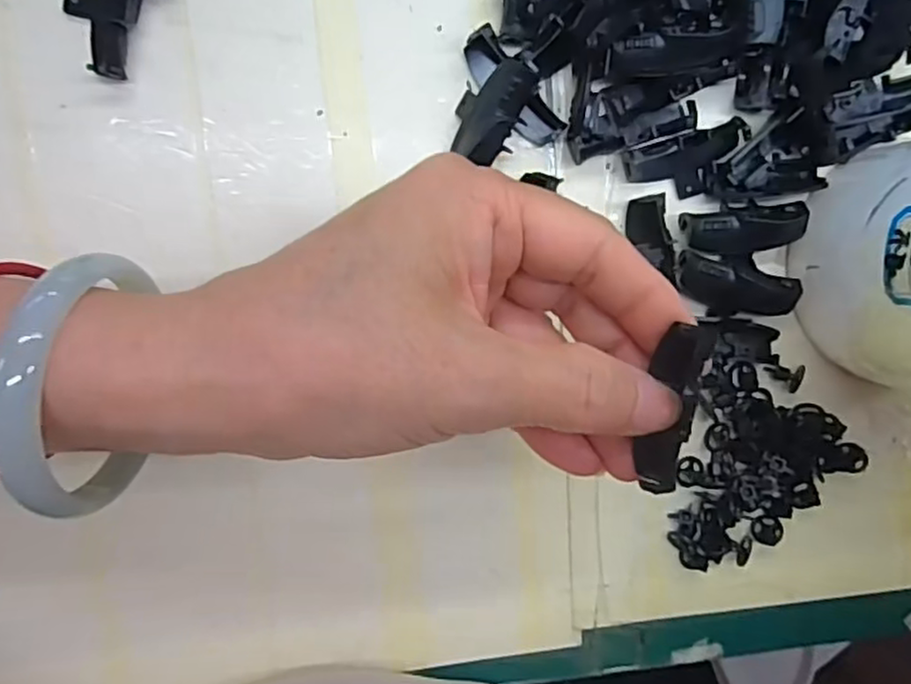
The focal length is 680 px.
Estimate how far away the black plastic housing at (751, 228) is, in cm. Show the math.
Edges: (681, 234), (809, 217)
True span: about 4.4 cm
Apparent span = sqrt((809 - 681)^2 + (234 - 217)^2) = 129 px
Depth = focal length * true span / apparent span = 680 * 4.4 / 129 = 23.2 cm
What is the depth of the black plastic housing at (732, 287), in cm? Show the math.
Edges: (676, 271), (801, 292)
True span: about 4.4 cm
Apparent span = sqrt((801 - 676)^2 + (292 - 271)^2) = 127 px
Depth = focal length * true span / apparent span = 680 * 4.4 / 127 = 23.6 cm
